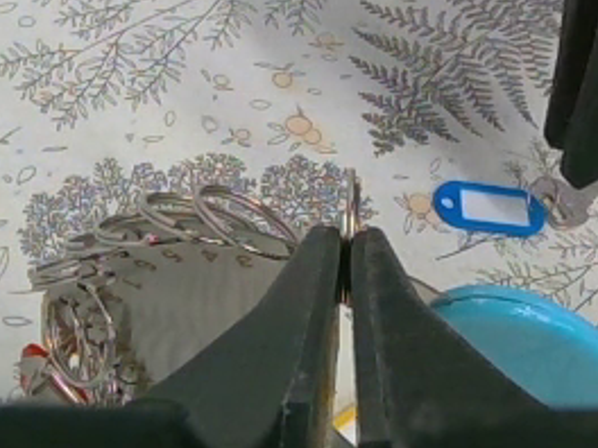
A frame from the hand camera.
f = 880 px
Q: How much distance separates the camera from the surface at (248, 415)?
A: 3.0 inches
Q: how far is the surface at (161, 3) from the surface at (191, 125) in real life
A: 2.6 inches
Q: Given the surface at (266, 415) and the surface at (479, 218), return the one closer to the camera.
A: The surface at (266, 415)
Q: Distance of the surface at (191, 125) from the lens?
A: 13.9 inches
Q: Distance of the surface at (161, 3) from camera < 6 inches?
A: No
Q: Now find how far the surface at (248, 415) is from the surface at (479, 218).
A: 11.6 inches
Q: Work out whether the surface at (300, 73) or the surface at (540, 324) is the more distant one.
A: The surface at (300, 73)
